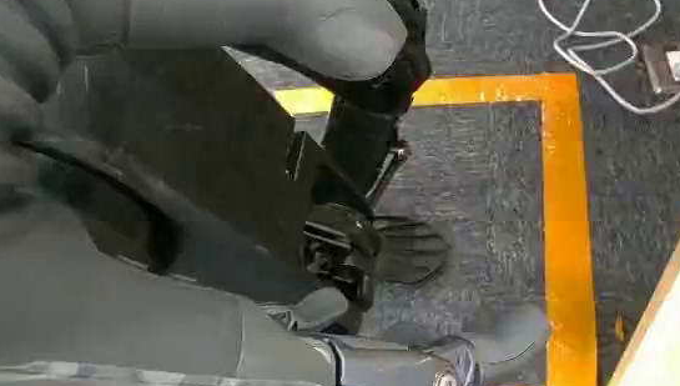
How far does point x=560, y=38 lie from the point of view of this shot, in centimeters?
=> About 99 cm
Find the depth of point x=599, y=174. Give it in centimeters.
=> About 81 cm
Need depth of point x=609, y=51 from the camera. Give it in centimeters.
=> About 95 cm
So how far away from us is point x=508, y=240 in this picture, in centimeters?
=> About 79 cm
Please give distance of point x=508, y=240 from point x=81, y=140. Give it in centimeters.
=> About 67 cm
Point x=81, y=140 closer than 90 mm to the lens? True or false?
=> False
